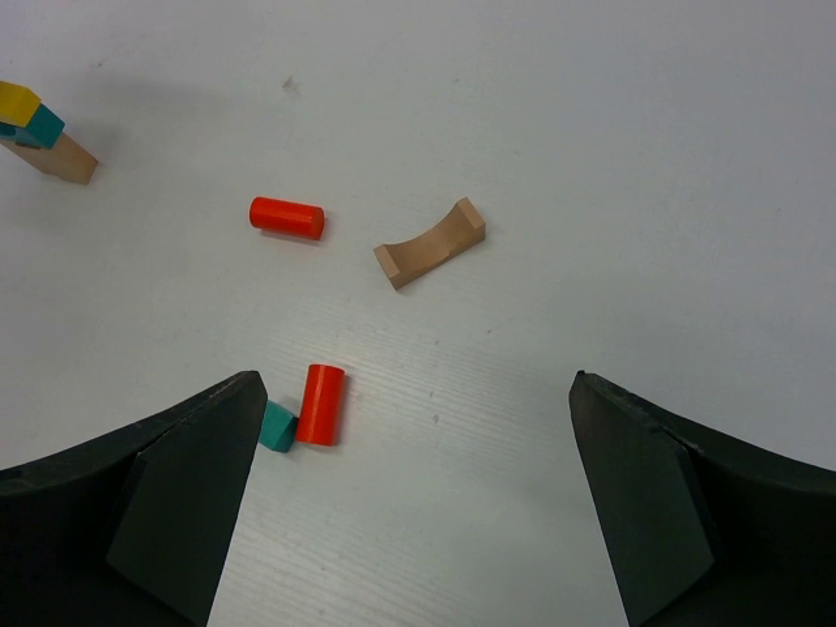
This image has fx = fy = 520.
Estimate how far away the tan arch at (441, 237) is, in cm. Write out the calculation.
True span ≈ 7.4 cm
Opposite edges: (383, 271), (479, 216)
Span in the image = √((479 − 383)² + (271 − 216)²) = 111 px
Distance from the camera = focal length × true span ÷ span in the image = 520 × 7.4 ÷ 111 = 34.7 cm
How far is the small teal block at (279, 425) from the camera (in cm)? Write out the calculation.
True span ≈ 2.6 cm
Opposite edges: (274, 449), (283, 407)
Span in the image = √((283 − 274)² + (449 − 407)²) = 43 px
Distance from the camera = focal length × true span ÷ span in the image = 520 × 2.6 ÷ 43 = 31.4 cm
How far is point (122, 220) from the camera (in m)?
0.412
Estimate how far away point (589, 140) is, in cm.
38.0
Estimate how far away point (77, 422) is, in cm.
36.2
